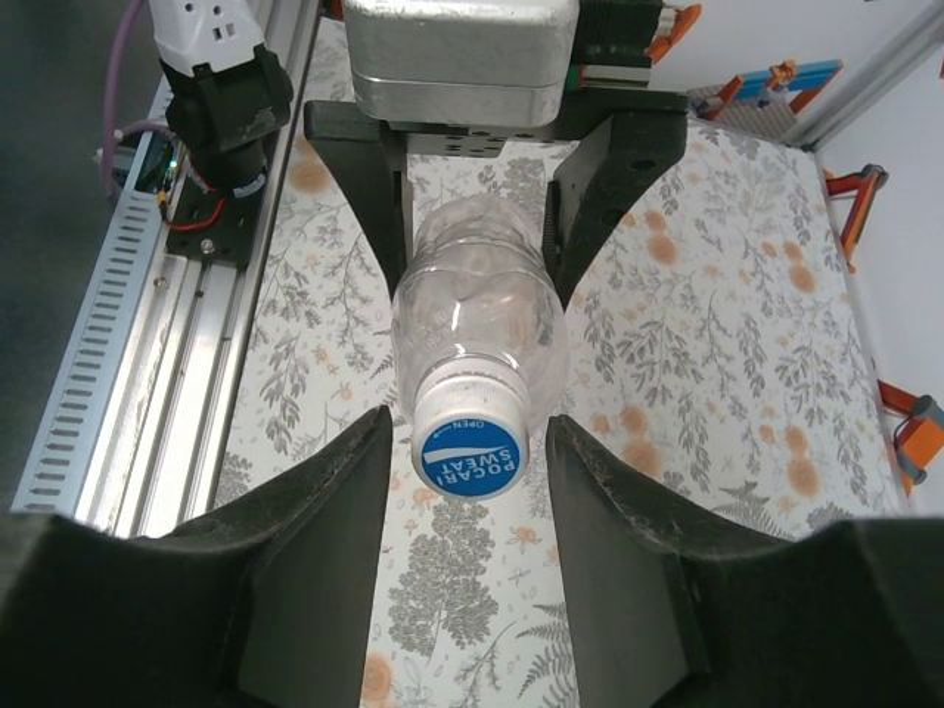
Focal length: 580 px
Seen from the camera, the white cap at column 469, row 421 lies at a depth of 13.7 cm.
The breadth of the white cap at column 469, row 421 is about 2.8 cm.
